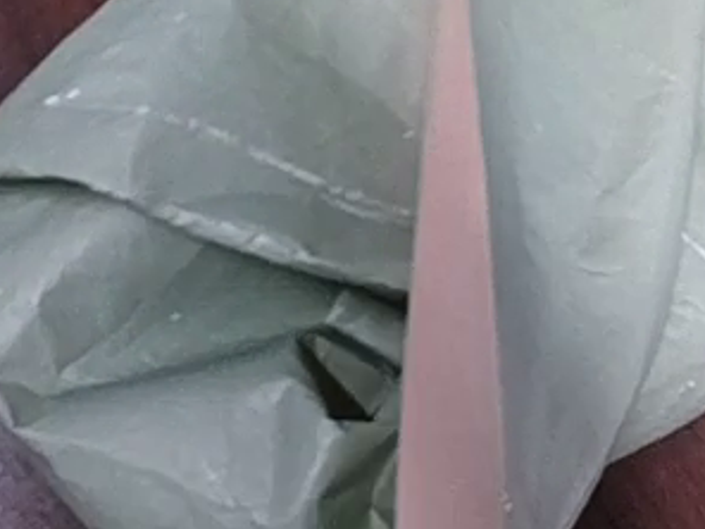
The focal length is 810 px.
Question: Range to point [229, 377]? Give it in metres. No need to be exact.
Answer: Approximately 0.12 metres

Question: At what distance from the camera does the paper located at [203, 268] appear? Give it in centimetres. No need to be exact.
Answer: Approximately 13 centimetres

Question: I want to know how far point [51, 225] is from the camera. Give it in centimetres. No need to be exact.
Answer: Approximately 12 centimetres

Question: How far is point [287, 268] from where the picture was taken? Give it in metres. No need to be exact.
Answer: Approximately 0.13 metres

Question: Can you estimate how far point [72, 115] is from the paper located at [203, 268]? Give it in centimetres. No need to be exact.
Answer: Approximately 3 centimetres

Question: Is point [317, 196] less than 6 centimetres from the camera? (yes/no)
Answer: No

